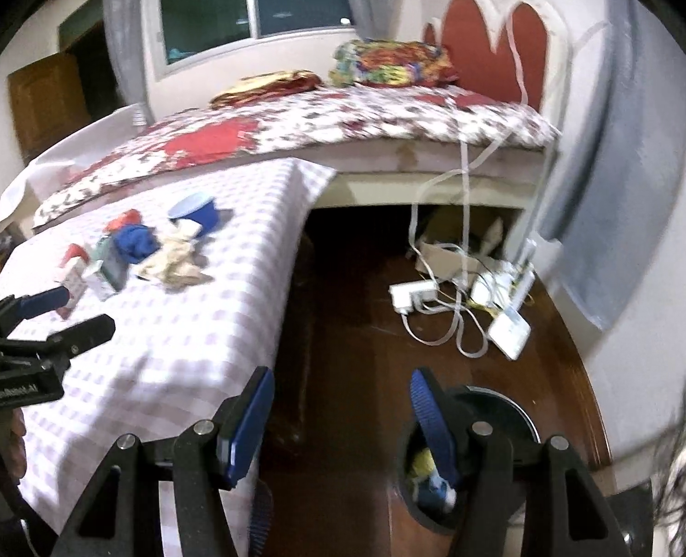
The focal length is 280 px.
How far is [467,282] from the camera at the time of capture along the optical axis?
2.715 feet

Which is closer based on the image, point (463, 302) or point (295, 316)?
point (295, 316)

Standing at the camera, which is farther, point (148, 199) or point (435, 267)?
point (435, 267)

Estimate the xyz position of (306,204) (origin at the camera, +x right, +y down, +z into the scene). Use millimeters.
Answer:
(-78, -160, 593)

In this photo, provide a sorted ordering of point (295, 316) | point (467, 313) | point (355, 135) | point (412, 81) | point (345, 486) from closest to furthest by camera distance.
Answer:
point (345, 486), point (355, 135), point (295, 316), point (467, 313), point (412, 81)

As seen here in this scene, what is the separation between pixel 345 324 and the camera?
2.606 ft

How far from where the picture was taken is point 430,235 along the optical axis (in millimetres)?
926

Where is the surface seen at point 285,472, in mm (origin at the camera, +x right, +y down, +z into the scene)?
(-129, 427, 504)

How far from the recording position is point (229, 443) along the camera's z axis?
0.215ft

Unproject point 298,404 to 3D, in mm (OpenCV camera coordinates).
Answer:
(-93, 261, 540)

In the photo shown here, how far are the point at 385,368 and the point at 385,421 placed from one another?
0.467 feet

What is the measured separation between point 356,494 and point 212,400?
18.27 inches

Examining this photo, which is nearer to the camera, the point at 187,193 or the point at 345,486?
the point at 345,486

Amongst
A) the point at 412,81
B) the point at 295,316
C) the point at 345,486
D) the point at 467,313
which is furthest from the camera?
the point at 412,81

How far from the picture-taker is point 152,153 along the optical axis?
0.63 m

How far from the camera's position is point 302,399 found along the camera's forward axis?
1.812 feet

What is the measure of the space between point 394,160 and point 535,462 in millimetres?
695

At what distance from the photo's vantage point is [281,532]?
40.0cm

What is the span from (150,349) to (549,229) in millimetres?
754

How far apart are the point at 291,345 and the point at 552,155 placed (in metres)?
0.92

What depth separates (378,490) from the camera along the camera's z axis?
469mm

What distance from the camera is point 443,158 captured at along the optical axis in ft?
2.09

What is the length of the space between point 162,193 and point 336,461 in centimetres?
76.0
